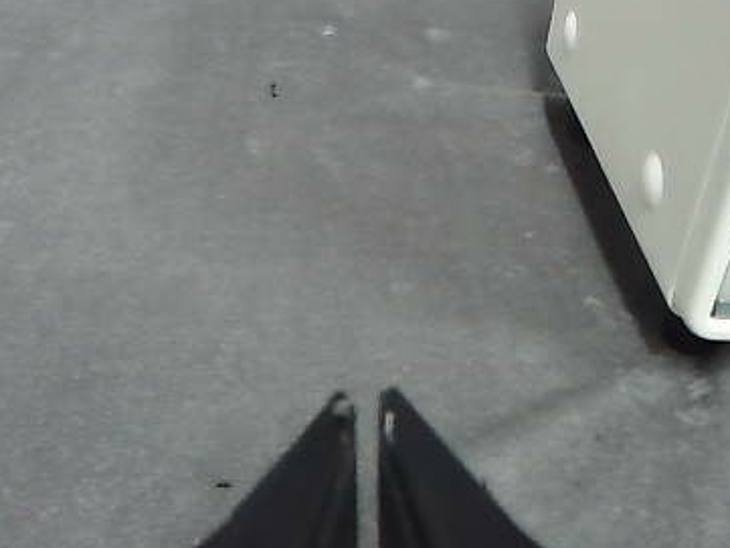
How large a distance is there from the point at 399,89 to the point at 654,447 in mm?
244

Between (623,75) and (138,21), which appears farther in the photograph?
(138,21)

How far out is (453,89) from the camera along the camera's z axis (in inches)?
18.42

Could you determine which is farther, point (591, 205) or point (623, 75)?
point (591, 205)

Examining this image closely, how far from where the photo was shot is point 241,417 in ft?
0.929

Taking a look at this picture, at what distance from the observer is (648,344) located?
12.57 inches

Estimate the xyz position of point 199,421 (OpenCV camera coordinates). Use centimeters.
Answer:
(-5.0, 4.4, 28.1)

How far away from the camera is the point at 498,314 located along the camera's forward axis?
0.327 m

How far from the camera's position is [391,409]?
116 mm

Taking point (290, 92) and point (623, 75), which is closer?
point (623, 75)

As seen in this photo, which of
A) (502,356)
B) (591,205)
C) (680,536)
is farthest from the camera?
(591,205)

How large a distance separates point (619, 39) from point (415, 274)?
115 millimetres

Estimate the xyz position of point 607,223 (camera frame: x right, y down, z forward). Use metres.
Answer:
(0.100, -0.021, 0.377)

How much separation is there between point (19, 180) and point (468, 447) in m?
0.219

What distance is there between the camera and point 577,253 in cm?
35.9

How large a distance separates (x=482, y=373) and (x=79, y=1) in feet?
1.201

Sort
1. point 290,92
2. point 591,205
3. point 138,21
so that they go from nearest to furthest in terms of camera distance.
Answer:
point 591,205 → point 290,92 → point 138,21

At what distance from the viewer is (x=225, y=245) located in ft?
1.153

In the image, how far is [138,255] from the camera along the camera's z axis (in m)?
0.344

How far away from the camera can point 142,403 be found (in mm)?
286

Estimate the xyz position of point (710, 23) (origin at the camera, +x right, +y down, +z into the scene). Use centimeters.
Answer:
(9.9, -7.2, 25.8)

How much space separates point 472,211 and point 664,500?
0.488 ft

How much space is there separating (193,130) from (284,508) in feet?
1.144
